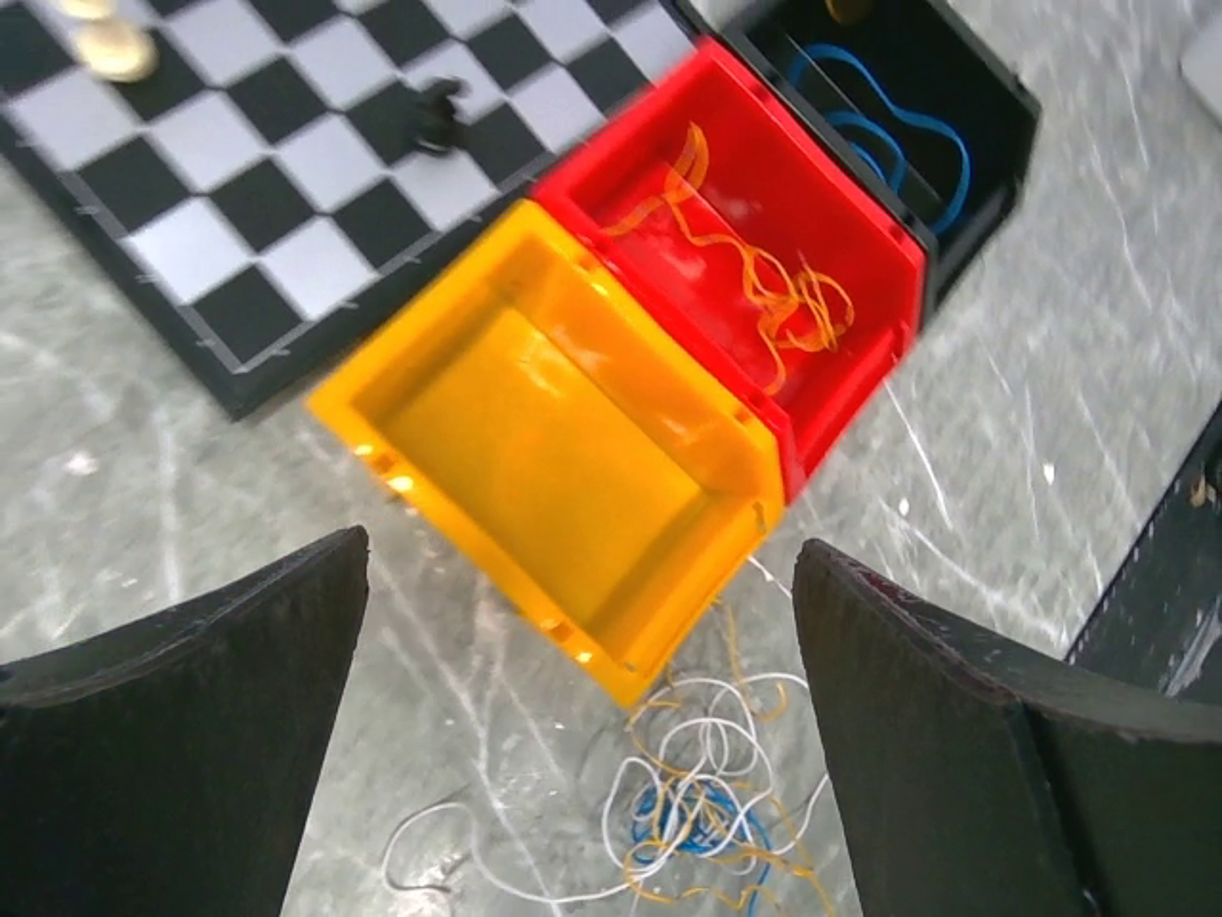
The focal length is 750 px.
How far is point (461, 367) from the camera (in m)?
0.35
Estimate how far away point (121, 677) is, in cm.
7.7
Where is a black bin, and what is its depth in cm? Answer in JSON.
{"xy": [909, 48], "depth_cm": 39.5}
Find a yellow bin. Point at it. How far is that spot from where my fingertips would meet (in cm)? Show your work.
Where the fingertips would meet: pixel (578, 552), depth ≈ 14.9 cm
Yellow bin: pixel (520, 402), depth ≈ 36.0 cm
Ahead = object depth - fingertip depth = 36.0 - 14.9 = 21.1 cm
Right of the fingertips ≈ -3.6 cm
Down from the fingertips ≈ -4.7 cm
Distance = √(ahead² + right² + down²) = √(21.1² + (-3.6)² + (-4.7)²) = 21.9 cm
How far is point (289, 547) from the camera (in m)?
0.33
